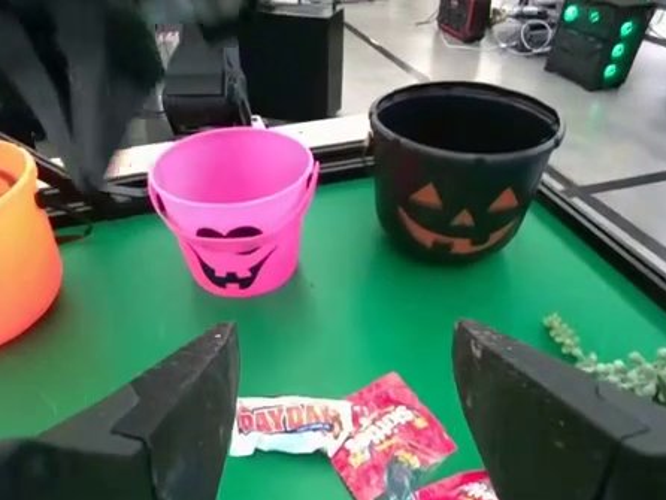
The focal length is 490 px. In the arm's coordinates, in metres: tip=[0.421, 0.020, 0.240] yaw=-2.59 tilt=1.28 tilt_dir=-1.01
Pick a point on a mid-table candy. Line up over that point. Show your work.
Mid-table candy: at (388, 439)
Spot straight below the gripper: below the picture
Gap right in the picture ≈ 0.045 m
Gap up in the picture ≈ 0.123 m
Picture right, in the arm's axes = (cos(yaw), sin(yaw)) = (cos(-2.59), sin(-2.59)) = (-0.852, -0.524)
Picture up, in the arm's axes = (-sin(yaw), cos(yaw)) = (0.524, -0.852)
Move = gap right * picture right + gap up * picture up = 0.045 * (-0.852, -0.524) + 0.123 * (0.524, -0.852) = (0.026, -0.128) m
Target = tip + move = (0.421, 0.020) + (0.026, -0.128) = (0.447, -0.108) m
Distance to move = sqrt(0.026^2 + (-0.128)^2) = 0.131 m
Lined up already (within 0.02 m)? 0.131 >= 0.02, so no
